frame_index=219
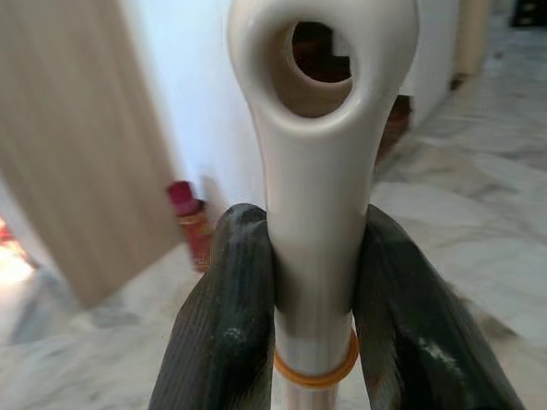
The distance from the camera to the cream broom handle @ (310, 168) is 6 cm.
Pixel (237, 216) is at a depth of 9 cm.
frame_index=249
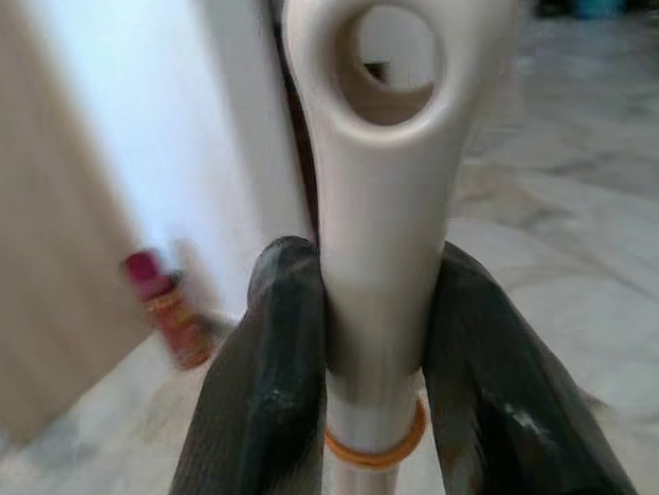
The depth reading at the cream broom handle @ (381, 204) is 7 cm.
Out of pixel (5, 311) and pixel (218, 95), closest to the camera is pixel (218, 95).
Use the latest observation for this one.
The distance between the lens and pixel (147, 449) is 95 cm.
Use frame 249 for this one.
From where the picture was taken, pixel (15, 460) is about 98 cm away.
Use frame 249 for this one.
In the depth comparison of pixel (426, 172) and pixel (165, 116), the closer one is pixel (426, 172).
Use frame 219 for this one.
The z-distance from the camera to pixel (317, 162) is 6 cm.
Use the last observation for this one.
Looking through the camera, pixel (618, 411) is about 85 cm away.
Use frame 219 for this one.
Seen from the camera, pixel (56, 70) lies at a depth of 92 cm.
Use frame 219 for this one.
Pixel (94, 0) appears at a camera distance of 94 cm.
